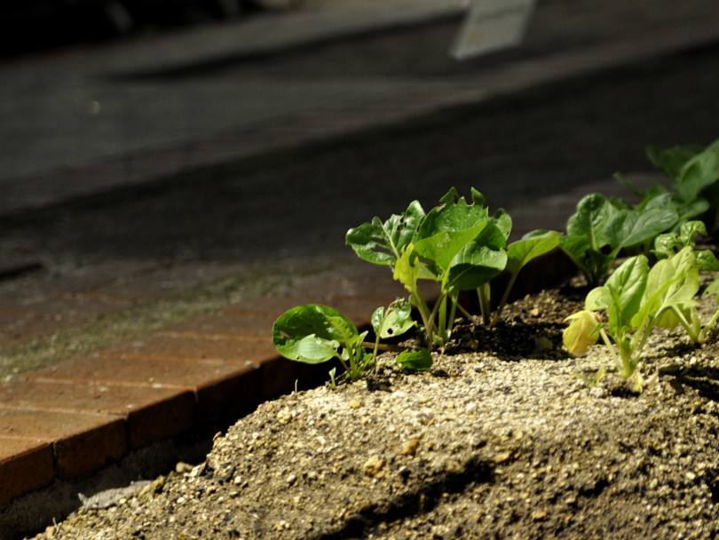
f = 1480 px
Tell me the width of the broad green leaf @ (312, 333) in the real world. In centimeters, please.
About 3.8 cm across.
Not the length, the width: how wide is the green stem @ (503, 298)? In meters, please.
Roughly 0.004 m.
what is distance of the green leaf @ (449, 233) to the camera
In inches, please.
It's about 37.9 in away.
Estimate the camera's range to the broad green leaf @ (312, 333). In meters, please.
Close to 0.970 m.
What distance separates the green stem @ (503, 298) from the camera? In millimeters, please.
1050 mm.
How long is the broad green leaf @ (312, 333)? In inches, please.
It's about 2.2 in long.
